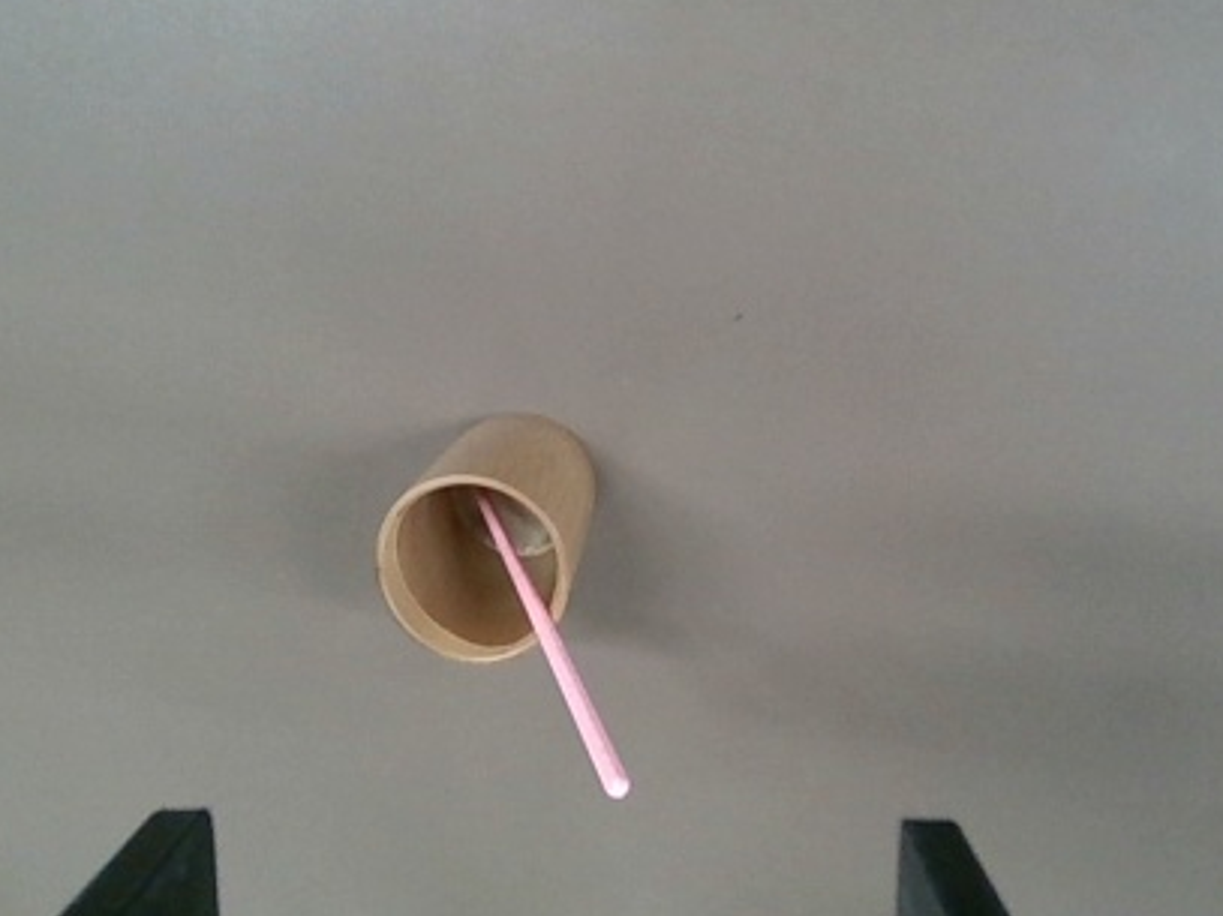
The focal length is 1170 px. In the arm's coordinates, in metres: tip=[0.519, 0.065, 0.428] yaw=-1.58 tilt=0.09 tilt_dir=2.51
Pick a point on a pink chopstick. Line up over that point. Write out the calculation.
Pink chopstick: at (554, 653)
Spot straight below the gripper: (656, 382)
Offset right in the image ≈ -0.037 m
Offset up in the image ≈ -0.085 m
Image right, in the arm's axes = (cos(yaw), sin(yaw)) = (cos(-1.58), sin(-1.58)) = (-0.009, -1.000)
Image up, in the arm's axes = (-sin(yaw), cos(yaw)) = (1.000, -0.009)
Move = offset right · image right + offset up · image up = -0.037 · (-0.009, -1.000) + (-0.085) · (1.000, -0.009) = (-0.085, 0.038) m
New position = tip + move = (0.519, 0.065) + (-0.085, 0.038) = (0.434, 0.103) m
Distance to move = √((-0.085)² + 0.038²) = 0.093 m
Lined up before moving (within 0.02 m)? 0.093 ≥ 0.02, so no
